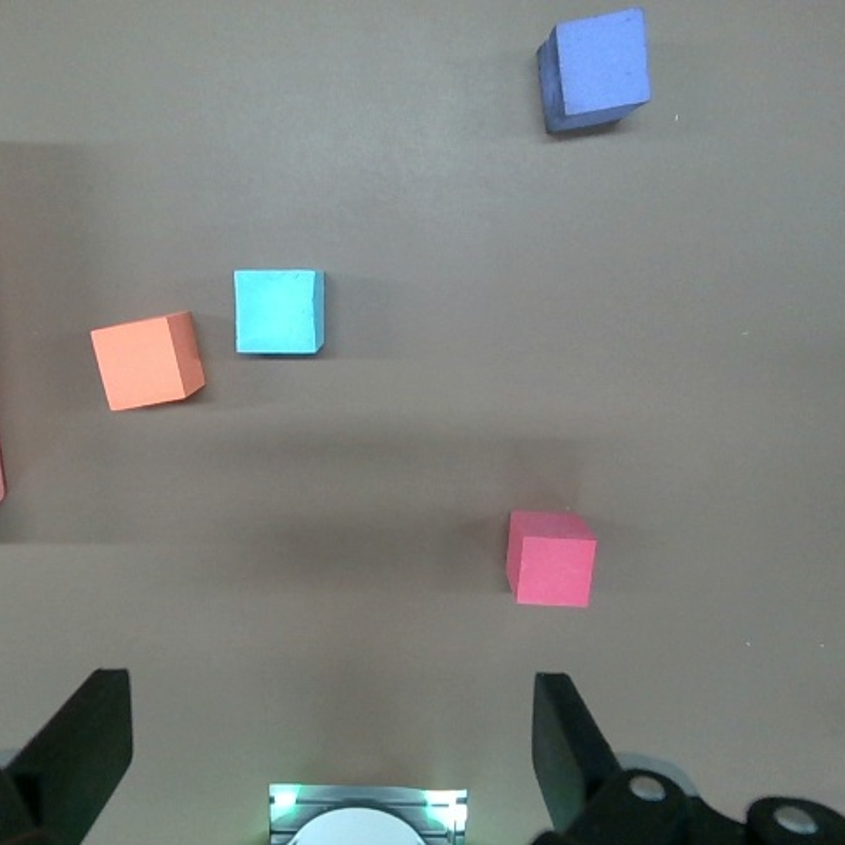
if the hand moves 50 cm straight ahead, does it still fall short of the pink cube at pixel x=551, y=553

Nope

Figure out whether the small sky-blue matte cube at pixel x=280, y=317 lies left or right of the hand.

Left

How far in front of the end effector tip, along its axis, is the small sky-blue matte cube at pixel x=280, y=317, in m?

0.345 m

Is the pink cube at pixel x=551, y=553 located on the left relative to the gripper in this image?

Nope

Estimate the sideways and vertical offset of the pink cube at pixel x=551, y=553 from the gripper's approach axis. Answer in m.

0.147 m right; 0.069 m down

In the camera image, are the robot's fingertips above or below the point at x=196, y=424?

Below

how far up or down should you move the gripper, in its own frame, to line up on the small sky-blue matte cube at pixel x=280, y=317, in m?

0.114 m up

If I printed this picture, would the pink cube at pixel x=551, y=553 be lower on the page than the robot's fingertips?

Nope

